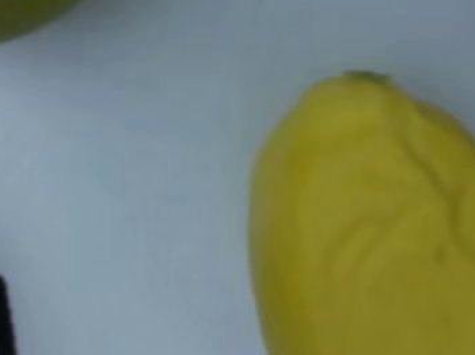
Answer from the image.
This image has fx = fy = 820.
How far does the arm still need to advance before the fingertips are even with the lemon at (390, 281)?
Around 4.9cm forward.
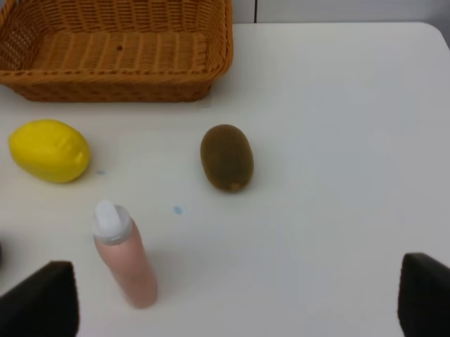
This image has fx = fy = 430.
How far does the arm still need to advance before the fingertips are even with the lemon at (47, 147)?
Around 30.1cm forward.
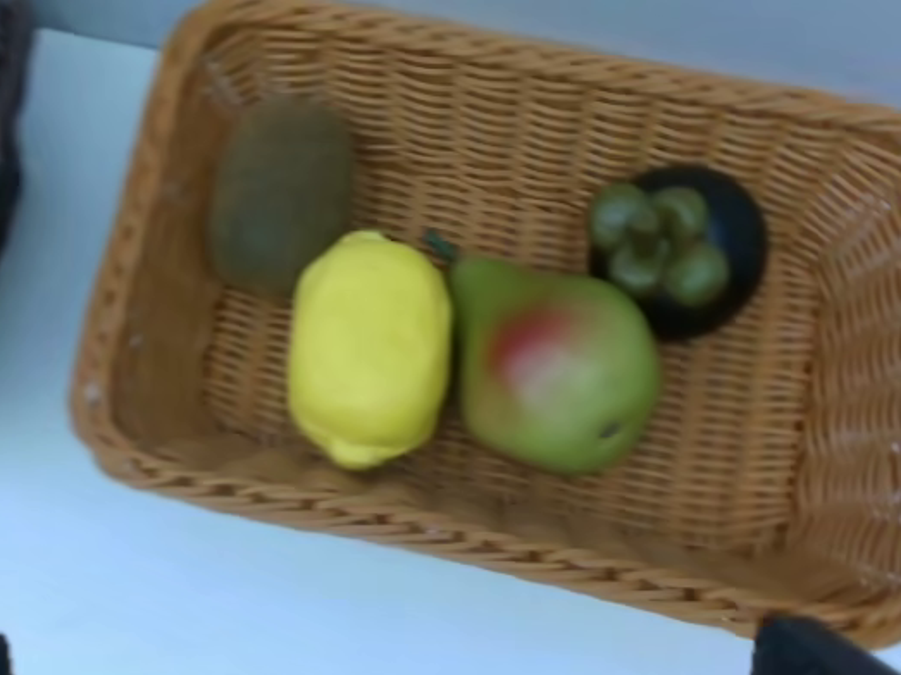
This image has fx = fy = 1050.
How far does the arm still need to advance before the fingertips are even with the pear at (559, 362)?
Around 24.8cm forward.
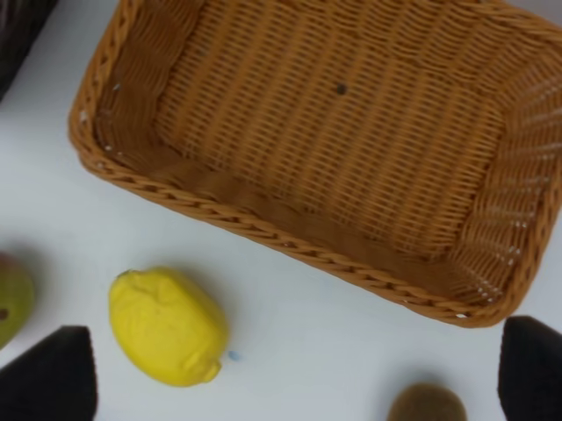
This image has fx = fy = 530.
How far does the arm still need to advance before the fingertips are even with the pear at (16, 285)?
Around 20.9cm forward.
